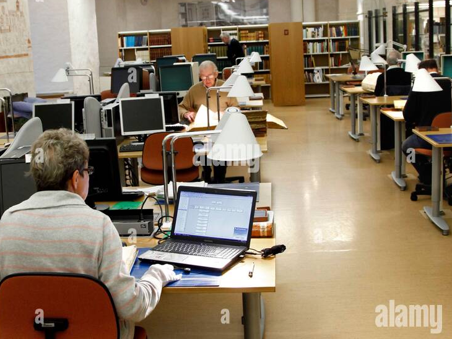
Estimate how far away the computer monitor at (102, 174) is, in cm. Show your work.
Opposite edges: (103, 138), (105, 201)
True size ≈ 36.2 cm
Apparent size = sqrt((105 - 103)^2 + (201 - 138)^2) = 63 px
Focal length ≈ 690 px
Depth = focal length * true size / apparent size = 690 * 36.2 / 63 = 396.5 cm
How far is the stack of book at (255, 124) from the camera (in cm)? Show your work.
Opposite edges: (242, 106), (259, 137)
True size ≈ 32.4 cm
Apparent size = sqrt((259 - 242)^2 + (137 - 106)^2) = 35 px
Depth = focal length * true size / apparent size = 690 * 32.4 / 35 = 638.7 cm
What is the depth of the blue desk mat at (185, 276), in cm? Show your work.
Opposite edges: (132, 265), (217, 286)
True size ≈ 36.7 cm
Apparent size = sqrt((217 - 132)^2 + (286 - 265)^2) = 88 px
Depth = focal length * true size / apparent size = 690 * 36.7 / 88 = 287.8 cm
